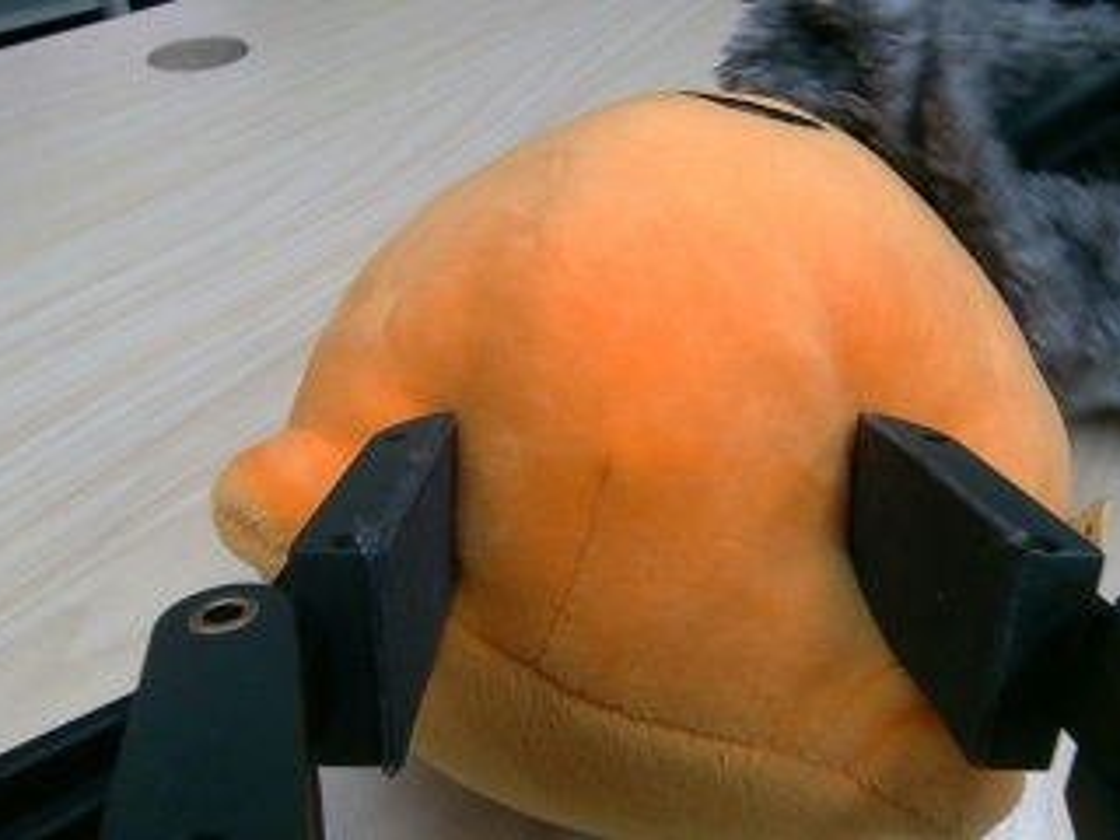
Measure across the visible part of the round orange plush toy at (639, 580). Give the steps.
Actual size ≈ 9.6 cm
Opposite edges: (435, 768), (977, 271)
Apparent size = √((977 − 435)² + (768 − 271)²) = 735 px
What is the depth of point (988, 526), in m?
0.07
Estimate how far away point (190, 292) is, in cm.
24.5
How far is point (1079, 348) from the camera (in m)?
0.16
